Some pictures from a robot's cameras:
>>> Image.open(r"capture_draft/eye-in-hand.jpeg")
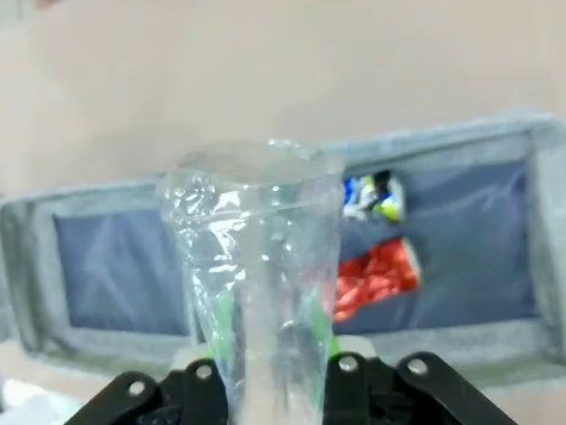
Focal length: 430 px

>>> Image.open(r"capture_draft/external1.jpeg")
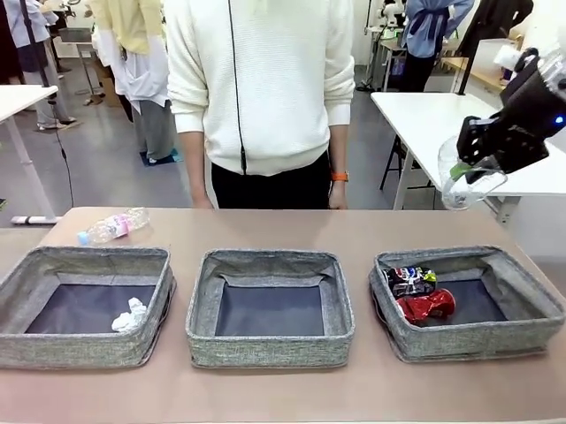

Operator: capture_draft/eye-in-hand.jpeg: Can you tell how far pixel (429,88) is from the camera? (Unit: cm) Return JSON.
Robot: {"value_cm": 40.1}
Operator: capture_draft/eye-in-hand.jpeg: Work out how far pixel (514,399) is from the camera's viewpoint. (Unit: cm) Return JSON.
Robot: {"value_cm": 39.1}
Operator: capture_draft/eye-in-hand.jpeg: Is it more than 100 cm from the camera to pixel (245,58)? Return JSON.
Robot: {"value": false}
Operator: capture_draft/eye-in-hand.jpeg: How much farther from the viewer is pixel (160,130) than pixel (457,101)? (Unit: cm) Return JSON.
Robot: {"value_cm": 9.7}
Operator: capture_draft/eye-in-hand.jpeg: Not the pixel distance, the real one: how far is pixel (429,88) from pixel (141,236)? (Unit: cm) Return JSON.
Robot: {"value_cm": 35.9}
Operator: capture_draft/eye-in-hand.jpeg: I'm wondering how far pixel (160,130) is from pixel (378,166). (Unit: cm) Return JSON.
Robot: {"value_cm": 25.5}
